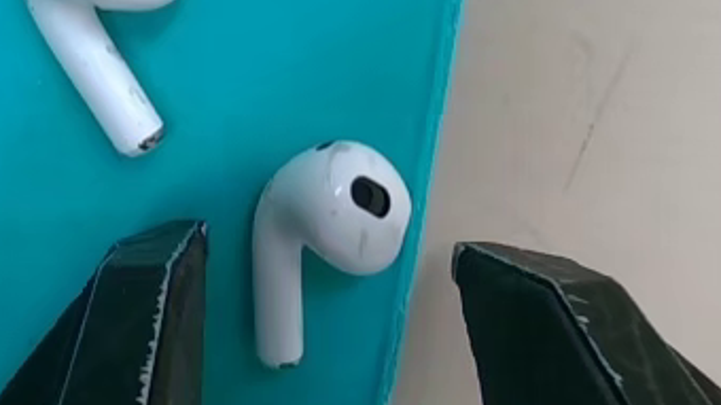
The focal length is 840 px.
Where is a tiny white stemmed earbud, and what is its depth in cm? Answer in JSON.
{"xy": [340, 204], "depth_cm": 9.2}
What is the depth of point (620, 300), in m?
0.080
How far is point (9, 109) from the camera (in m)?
0.097
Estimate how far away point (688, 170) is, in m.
0.112
